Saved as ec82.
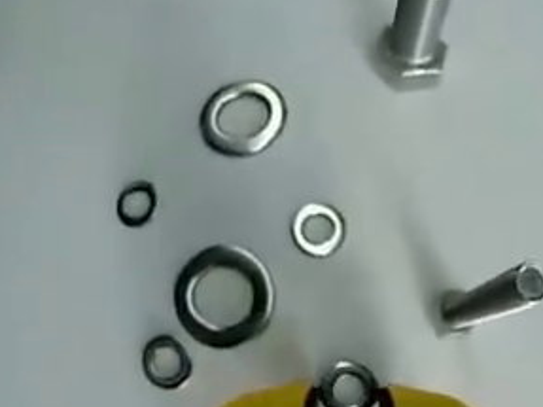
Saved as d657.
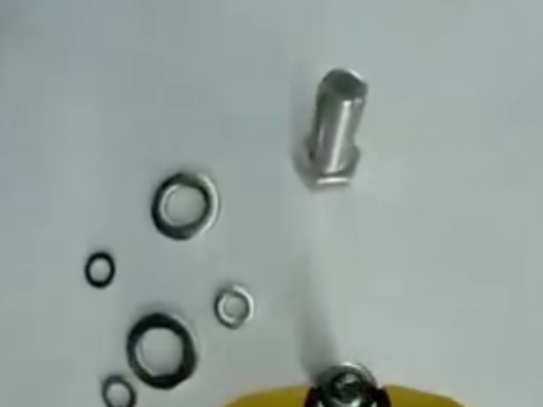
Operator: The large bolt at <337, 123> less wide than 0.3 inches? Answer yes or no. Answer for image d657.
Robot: No.
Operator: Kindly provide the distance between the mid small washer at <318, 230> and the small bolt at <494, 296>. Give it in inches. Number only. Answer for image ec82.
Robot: 2.7
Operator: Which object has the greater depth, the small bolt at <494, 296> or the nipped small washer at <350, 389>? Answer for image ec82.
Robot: nipped small washer
